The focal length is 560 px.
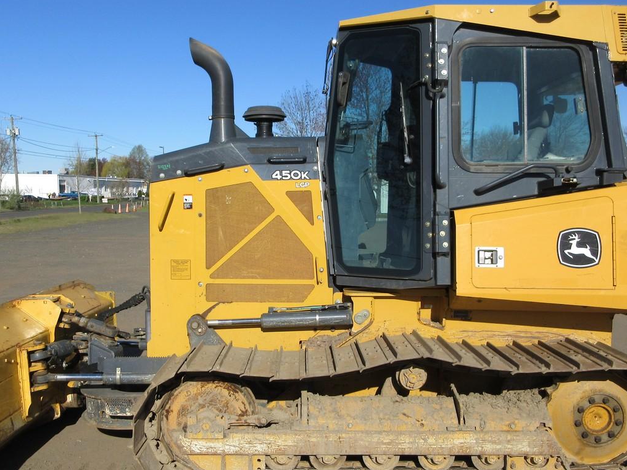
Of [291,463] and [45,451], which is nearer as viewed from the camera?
[291,463]

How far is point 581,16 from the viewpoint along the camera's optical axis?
354 centimetres

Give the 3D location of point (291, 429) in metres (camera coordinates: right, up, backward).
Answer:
(-0.14, -1.22, -3.45)

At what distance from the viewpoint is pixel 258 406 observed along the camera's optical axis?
3627 mm

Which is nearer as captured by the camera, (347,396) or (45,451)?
(347,396)

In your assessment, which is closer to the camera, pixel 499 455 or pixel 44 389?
pixel 499 455

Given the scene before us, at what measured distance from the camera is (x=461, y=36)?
137 inches

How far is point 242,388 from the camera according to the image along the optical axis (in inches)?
140

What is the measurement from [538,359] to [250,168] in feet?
7.30

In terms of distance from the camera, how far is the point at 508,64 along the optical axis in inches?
140

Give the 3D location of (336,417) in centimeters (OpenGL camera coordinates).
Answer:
(15, -116, -348)

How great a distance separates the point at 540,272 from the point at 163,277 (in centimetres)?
246

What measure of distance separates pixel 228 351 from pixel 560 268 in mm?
2117

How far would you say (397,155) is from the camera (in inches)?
143

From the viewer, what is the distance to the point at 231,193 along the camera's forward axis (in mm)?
3908

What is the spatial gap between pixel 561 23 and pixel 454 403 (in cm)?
245

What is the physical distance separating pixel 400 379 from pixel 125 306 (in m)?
3.14

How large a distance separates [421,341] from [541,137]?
1.49 metres

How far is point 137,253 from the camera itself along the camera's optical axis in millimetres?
17020

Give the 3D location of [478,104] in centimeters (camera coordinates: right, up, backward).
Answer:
(103, 81, -355)

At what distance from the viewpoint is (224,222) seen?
12.8 feet
